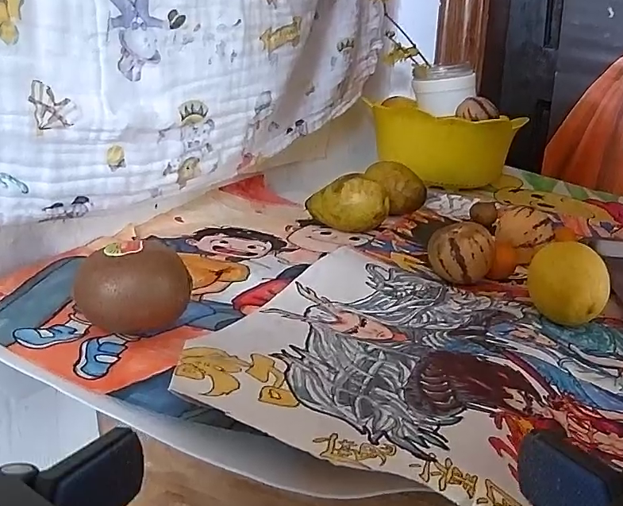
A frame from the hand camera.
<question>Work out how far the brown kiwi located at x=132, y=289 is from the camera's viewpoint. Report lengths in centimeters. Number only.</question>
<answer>28.7</answer>
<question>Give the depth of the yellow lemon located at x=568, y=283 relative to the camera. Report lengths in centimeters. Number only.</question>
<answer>35.0</answer>
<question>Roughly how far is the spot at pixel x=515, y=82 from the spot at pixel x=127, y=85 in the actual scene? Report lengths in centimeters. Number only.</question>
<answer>85.1</answer>
